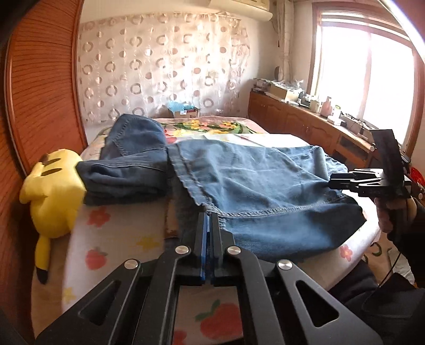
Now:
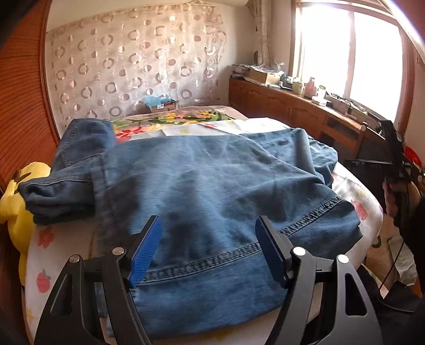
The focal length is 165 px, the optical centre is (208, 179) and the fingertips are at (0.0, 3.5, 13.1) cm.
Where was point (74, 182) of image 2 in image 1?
[145, 169]
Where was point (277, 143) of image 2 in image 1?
[300, 157]
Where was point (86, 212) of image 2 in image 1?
[153, 196]
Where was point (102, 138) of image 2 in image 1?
[157, 135]
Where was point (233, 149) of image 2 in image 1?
[269, 157]
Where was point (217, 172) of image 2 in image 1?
[260, 173]
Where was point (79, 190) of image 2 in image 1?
[151, 176]
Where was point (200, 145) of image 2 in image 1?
[246, 152]
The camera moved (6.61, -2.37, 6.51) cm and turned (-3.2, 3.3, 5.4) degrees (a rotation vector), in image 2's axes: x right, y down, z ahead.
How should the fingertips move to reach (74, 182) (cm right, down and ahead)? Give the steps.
Same point in image 1: (145, 169)
Lens distortion: too large to triangulate
Depth ≈ 16.4 cm
Right of the camera ≈ -17.7 cm
Down from the camera ≈ 0.5 cm
From the fingertips = (right, down, depth) - fingertips = (-17.7, 0.5, 16.4) - (0.0, 3.5, 13.1) = (-17.7, -3.0, 3.3) cm
Between the fingers? no
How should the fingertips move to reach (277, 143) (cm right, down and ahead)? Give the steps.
Same point in image 1: (300, 157)
Lens distortion: too large to triangulate
Depth ≈ 32.5 cm
Right of the camera ≈ 14.6 cm
Down from the camera ≈ -7.6 cm
From the fingertips = (right, down, depth) - fingertips = (14.6, -7.6, 32.5) - (0.0, 3.5, 13.1) = (14.6, -11.1, 19.4) cm
Between the fingers? no
